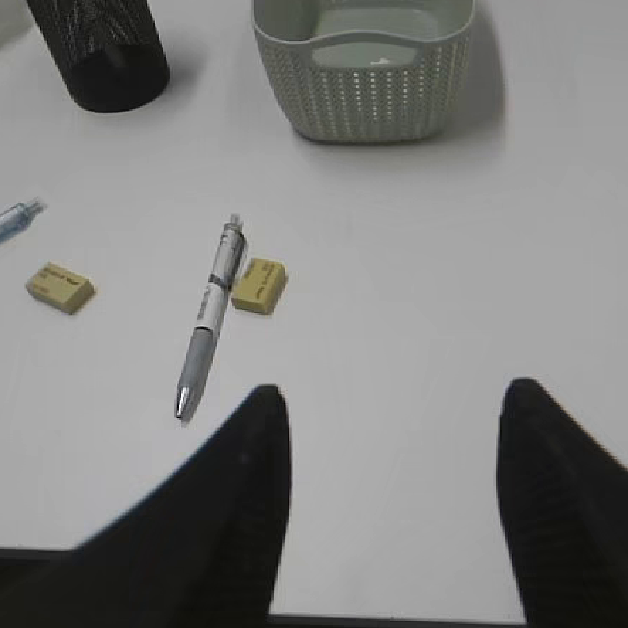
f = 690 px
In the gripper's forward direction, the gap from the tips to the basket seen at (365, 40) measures 14.1 inches.
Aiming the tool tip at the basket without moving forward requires 0.5 inches to the left and 1.4 inches up.
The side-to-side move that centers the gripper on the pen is 4.1 inches to the left.
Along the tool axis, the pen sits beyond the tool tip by 10.1 inches.
